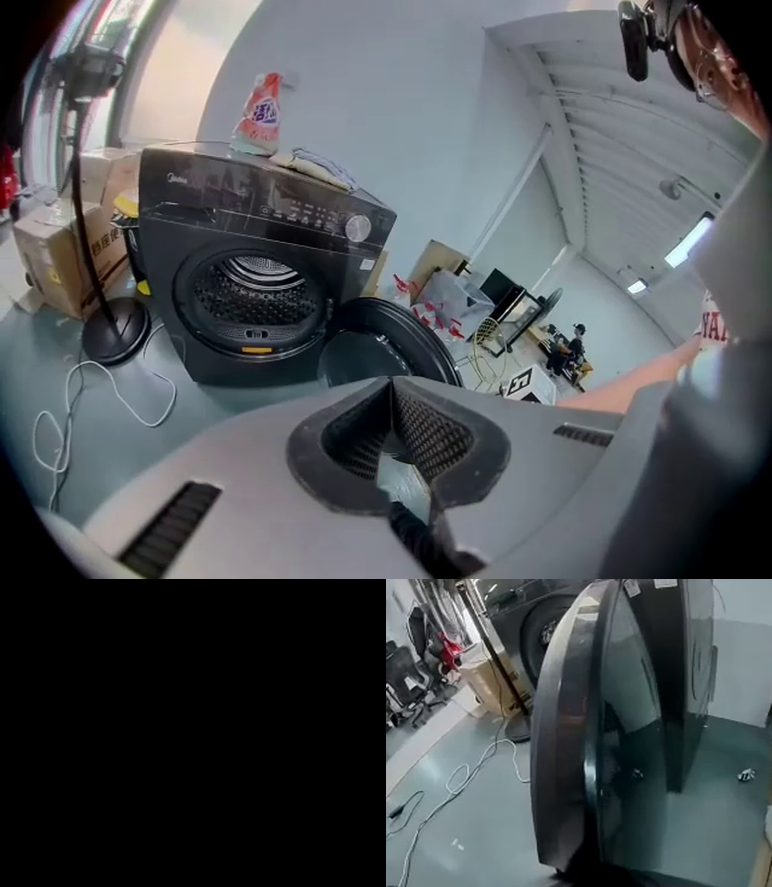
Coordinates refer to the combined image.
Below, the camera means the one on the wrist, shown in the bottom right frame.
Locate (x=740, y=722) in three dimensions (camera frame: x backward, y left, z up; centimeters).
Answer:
(-81.7, -79.0, 8.2)

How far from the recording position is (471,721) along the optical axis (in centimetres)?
190.4

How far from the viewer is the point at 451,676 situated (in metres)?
3.029

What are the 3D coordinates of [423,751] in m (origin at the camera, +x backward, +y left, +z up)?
(-1.910, 1.632, -0.137)

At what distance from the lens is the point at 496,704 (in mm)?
1612

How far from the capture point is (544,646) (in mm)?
617

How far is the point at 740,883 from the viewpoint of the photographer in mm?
374

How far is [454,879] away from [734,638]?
5.239ft

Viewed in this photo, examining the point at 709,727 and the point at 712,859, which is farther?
the point at 709,727

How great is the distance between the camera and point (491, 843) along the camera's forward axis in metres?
0.820

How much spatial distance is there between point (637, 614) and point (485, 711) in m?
1.867

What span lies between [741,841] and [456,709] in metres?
2.898

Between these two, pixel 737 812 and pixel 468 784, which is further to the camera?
pixel 468 784

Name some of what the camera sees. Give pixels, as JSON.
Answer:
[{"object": "door", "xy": [579, 687]}]

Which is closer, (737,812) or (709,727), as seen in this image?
(737,812)

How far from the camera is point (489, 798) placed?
3.432ft

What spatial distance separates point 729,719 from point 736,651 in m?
0.352

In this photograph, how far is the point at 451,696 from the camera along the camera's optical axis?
2.925m
